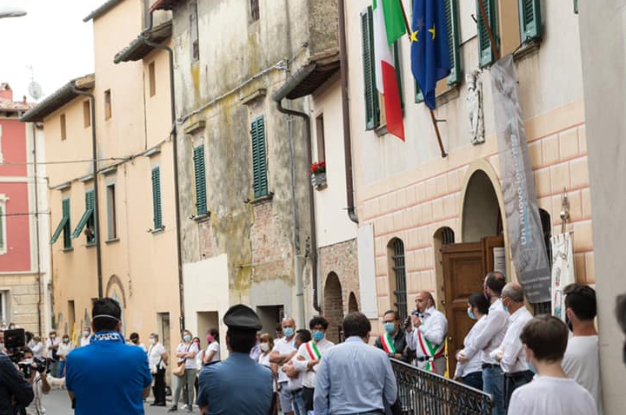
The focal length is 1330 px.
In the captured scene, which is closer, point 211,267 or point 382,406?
point 382,406

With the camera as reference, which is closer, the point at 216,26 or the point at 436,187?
the point at 436,187

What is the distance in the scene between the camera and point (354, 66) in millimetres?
21083

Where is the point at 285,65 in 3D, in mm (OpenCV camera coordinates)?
(-532, -2760, 25804)

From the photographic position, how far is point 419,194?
59.3 feet

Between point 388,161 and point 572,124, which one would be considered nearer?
point 572,124

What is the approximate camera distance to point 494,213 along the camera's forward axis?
1602cm

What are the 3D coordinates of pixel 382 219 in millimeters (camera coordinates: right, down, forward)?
(1038, 176, 20015)

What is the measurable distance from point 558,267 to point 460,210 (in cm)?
360

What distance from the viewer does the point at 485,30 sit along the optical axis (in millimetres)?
14964

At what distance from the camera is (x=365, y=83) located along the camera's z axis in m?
20.4

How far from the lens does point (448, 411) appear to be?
12405 millimetres

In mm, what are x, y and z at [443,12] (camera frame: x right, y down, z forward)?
(1490, -2223, 15171)

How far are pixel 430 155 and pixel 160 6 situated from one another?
687 inches

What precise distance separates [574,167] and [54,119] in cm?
3502

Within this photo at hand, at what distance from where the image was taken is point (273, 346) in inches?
839

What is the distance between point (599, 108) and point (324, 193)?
14.2 meters

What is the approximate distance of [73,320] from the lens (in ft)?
147

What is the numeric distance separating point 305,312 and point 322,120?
12.3 feet

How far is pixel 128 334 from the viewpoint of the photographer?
38.9 meters

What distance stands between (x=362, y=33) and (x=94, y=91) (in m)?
22.1

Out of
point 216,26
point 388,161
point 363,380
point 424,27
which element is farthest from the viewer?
point 216,26

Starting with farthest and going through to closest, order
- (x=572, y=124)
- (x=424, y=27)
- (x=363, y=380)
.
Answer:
(x=424, y=27)
(x=572, y=124)
(x=363, y=380)
